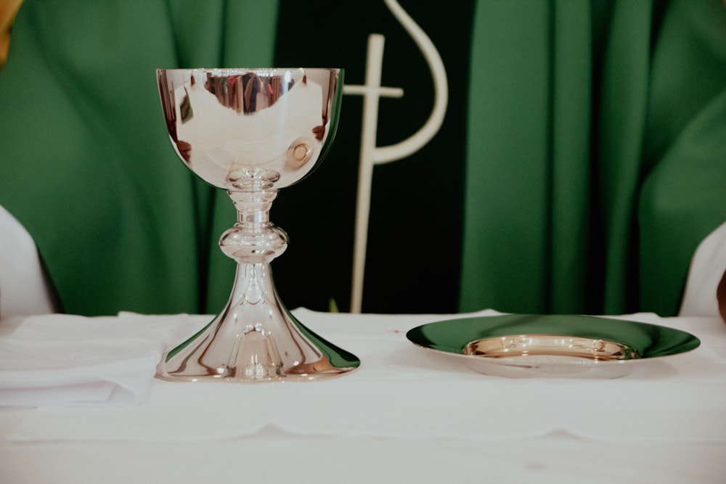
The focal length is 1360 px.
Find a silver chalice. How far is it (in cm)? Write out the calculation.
Location: (253, 170)
Edge pixels: (250, 70), (257, 379)
Apparent size = √((257 − 250)² + (379 − 70)²) = 309 px
Actual size ≈ 19.5 cm
Depth = focal length × actual size / apparent size = 1360 × 19.5 / 309 = 85.8 cm
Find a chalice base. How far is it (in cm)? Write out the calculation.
Location: (255, 341)
Edge pixels: (163, 357), (359, 360)
Apparent size = √((359 − 163)² + (360 − 357)²) = 196 px
Actual size ≈ 12.5 cm
Depth = focal length × actual size / apparent size = 1360 × 12.5 / 196 = 86.7 cm
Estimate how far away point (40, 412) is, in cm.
78.8
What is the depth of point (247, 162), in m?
0.847
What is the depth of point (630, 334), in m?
0.919
